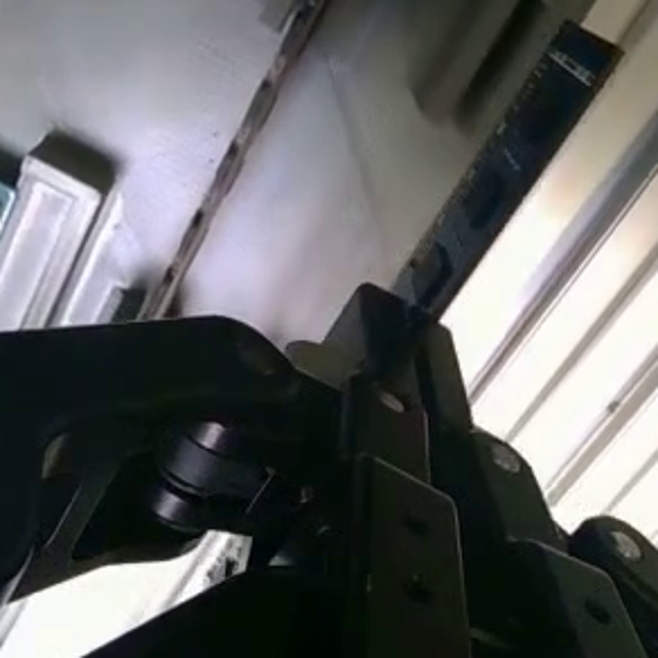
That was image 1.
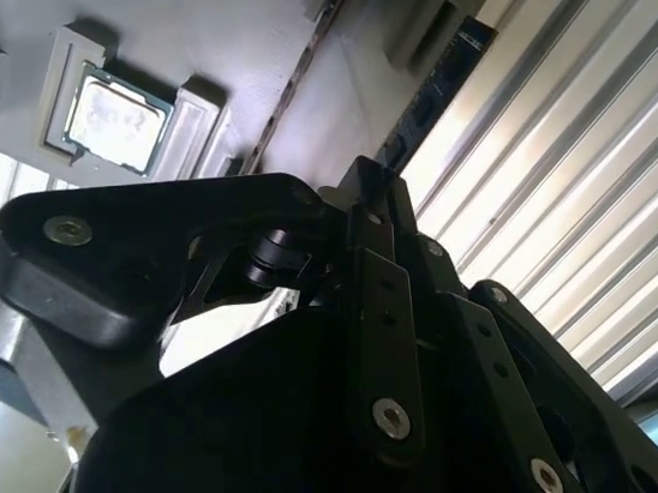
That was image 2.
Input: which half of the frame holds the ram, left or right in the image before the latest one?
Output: right
